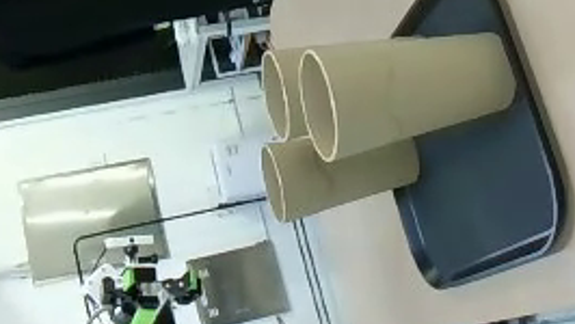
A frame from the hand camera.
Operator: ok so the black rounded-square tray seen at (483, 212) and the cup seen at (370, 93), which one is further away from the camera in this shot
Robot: The black rounded-square tray is farther.
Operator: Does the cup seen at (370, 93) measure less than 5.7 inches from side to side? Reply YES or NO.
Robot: YES.
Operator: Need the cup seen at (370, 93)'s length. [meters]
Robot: Maybe 0.168 meters.
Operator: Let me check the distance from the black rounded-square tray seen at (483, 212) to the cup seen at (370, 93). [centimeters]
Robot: Best guess: 21.3 centimeters.
